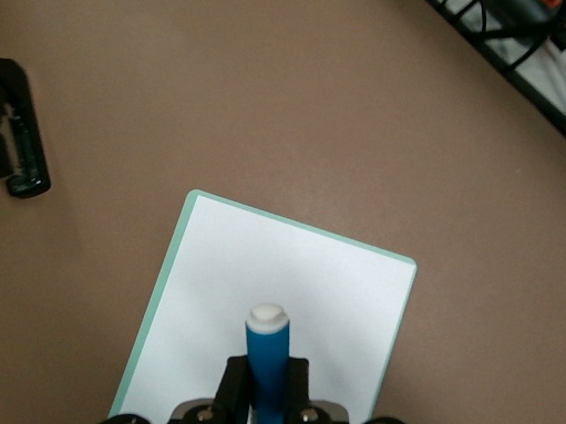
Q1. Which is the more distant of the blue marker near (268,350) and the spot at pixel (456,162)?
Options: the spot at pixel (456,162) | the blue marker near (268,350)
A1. the spot at pixel (456,162)

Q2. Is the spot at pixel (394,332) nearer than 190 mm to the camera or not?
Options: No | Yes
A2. No

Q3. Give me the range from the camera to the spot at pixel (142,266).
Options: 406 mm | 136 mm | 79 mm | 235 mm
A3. 406 mm

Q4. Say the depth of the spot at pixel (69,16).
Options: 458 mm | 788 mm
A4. 458 mm

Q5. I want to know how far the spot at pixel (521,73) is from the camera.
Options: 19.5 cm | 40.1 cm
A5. 40.1 cm

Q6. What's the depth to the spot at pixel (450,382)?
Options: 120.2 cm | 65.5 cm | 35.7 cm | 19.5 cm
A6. 35.7 cm

